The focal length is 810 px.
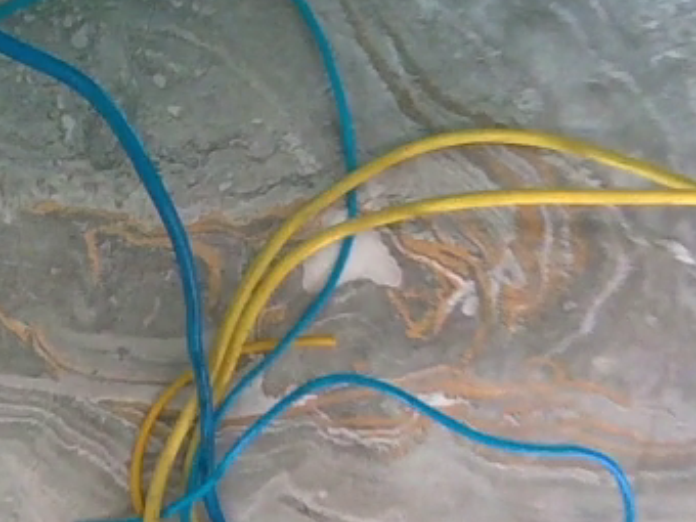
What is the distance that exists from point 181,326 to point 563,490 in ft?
0.30

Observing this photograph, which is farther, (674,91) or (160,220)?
(674,91)

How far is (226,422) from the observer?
0.545 ft

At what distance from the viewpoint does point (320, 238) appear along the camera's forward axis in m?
0.17

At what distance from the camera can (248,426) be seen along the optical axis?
16.7 cm

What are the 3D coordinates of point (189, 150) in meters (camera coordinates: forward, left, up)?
(0.169, 0.034, 0.023)

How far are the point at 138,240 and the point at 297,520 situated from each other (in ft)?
0.22

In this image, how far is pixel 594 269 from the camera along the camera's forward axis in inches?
7.28

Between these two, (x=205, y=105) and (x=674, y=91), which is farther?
(x=674, y=91)

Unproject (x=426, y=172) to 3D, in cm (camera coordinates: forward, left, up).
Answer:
(17.9, -1.7, 1.9)

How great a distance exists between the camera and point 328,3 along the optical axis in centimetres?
17.8

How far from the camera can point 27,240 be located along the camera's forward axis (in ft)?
0.53

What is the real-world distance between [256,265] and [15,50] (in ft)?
0.22

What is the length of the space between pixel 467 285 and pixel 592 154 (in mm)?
41

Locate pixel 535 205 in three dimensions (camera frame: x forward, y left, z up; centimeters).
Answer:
(18.3, -4.1, 1.2)

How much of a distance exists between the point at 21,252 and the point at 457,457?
0.10 m

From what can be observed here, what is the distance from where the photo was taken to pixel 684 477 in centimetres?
18.5

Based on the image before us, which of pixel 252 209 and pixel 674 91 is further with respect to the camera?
pixel 674 91

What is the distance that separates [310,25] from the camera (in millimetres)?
176

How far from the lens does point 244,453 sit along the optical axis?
166 mm

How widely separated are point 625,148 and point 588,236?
0.072 feet
